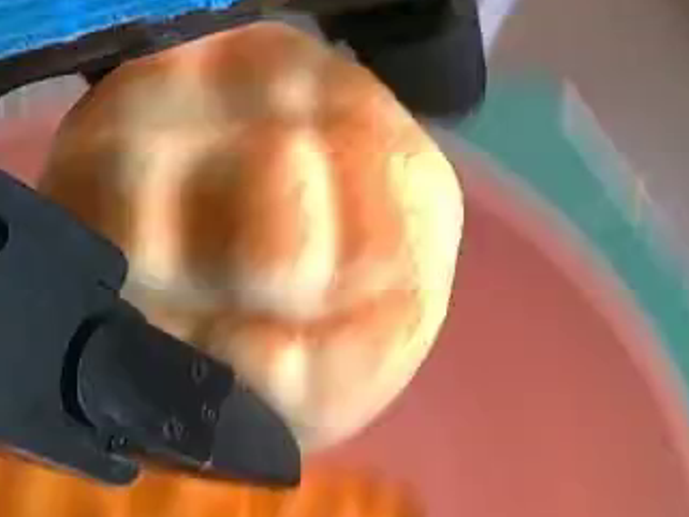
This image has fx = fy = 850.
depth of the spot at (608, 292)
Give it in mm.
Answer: 218 millimetres.
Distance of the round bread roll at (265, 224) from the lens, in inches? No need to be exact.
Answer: 5 inches.
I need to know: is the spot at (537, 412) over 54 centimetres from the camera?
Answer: No.
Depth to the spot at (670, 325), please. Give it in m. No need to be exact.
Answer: 0.36 metres.
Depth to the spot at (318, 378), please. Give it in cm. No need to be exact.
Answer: 12 centimetres.
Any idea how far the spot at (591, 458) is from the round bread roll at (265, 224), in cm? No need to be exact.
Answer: 13 centimetres.
